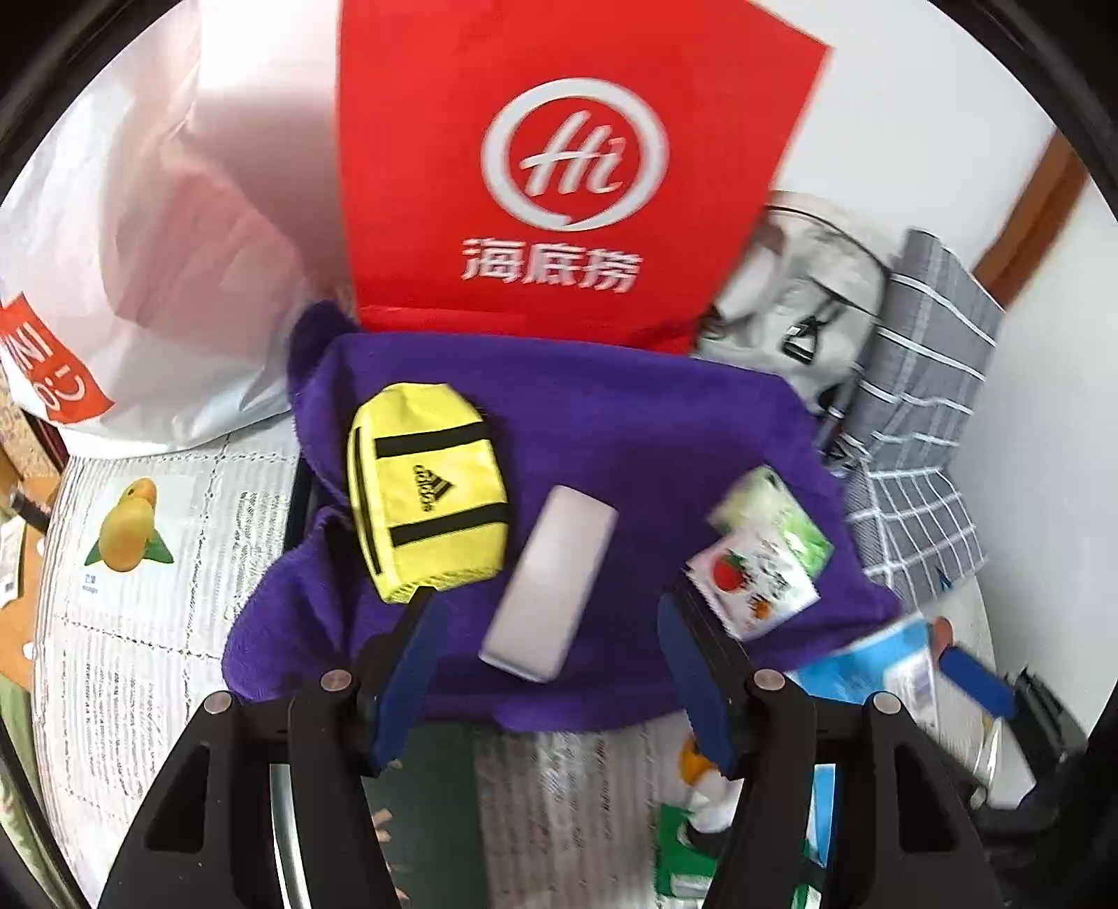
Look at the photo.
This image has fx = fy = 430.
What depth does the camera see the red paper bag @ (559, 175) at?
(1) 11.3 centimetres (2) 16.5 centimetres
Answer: (2) 16.5 centimetres
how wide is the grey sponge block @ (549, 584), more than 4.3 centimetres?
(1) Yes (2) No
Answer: (2) No
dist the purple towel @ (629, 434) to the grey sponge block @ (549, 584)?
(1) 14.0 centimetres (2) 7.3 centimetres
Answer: (1) 14.0 centimetres
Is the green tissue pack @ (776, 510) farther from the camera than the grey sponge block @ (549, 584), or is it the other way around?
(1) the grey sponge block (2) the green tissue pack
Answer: (2) the green tissue pack
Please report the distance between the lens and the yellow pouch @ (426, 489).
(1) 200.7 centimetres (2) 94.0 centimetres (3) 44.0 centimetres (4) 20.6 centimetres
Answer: (4) 20.6 centimetres
